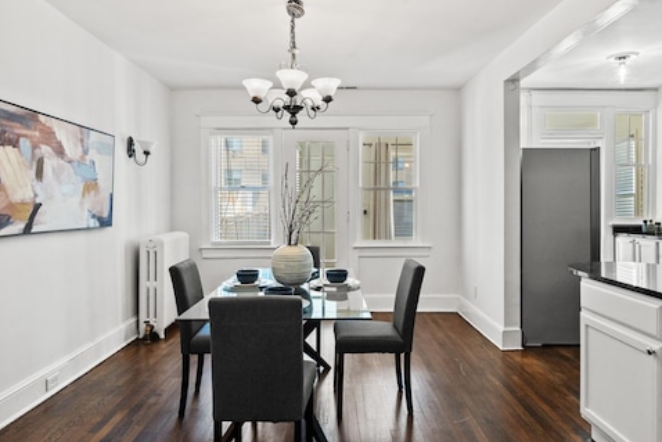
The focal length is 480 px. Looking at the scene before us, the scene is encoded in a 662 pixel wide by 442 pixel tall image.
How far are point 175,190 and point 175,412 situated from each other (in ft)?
10.5

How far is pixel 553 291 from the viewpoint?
173 inches

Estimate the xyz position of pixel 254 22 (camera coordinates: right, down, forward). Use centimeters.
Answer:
(-58, -149, 355)

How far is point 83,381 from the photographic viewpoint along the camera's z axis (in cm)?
358

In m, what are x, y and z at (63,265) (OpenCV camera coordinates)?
(-1.92, 0.31, 3.47)

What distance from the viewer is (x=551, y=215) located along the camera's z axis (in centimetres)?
440

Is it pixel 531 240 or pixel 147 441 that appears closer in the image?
pixel 147 441

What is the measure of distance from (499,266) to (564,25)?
2213mm

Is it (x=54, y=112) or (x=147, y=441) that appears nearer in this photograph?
(x=147, y=441)

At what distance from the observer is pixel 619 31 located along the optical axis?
12.1ft

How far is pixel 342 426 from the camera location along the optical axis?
2.85m

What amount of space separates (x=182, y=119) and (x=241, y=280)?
3.15 m

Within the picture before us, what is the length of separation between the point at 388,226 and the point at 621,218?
2764mm

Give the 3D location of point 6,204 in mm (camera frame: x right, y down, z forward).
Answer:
(-1884, -100, 2811)

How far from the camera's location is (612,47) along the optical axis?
13.5 feet

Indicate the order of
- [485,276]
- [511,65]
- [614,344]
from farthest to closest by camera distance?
[485,276], [511,65], [614,344]

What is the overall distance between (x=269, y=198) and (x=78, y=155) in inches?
97.3

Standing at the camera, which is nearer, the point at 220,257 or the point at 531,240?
the point at 531,240

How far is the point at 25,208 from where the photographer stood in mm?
2990

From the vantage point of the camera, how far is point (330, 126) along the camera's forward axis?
569 centimetres

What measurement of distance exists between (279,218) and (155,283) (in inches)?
65.5

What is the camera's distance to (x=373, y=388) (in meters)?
3.42

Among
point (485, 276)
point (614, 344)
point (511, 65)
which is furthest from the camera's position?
point (485, 276)
